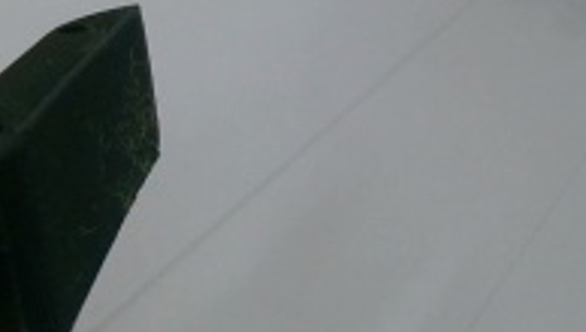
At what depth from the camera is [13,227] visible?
7.3cm

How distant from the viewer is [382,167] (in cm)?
26.2

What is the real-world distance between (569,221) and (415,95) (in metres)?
0.085

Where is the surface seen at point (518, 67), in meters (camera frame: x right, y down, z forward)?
(0.108, -0.047, 0.302)

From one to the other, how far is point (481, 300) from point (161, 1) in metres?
0.202

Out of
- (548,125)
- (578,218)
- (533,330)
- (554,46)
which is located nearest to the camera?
(533,330)

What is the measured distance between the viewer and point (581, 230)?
246 millimetres

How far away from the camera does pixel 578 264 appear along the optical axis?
23.8cm

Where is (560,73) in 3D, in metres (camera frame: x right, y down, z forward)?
(0.129, -0.044, 0.301)

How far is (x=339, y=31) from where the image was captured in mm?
311

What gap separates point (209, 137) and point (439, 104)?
0.100m

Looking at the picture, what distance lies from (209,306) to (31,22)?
0.163 metres

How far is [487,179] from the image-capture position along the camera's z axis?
261mm

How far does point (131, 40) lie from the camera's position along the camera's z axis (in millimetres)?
95

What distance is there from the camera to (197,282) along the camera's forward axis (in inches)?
9.05

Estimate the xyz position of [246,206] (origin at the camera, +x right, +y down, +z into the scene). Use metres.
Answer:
(-0.016, 0.014, 0.249)

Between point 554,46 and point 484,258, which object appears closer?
point 484,258

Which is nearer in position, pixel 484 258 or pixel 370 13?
pixel 484 258

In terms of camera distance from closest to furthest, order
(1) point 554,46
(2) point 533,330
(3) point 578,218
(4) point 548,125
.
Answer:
1. (2) point 533,330
2. (3) point 578,218
3. (4) point 548,125
4. (1) point 554,46

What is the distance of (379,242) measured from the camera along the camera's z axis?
24.1cm

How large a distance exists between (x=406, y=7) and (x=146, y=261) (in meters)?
0.180

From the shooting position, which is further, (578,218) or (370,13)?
(370,13)

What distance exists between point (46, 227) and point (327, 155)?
0.193 meters
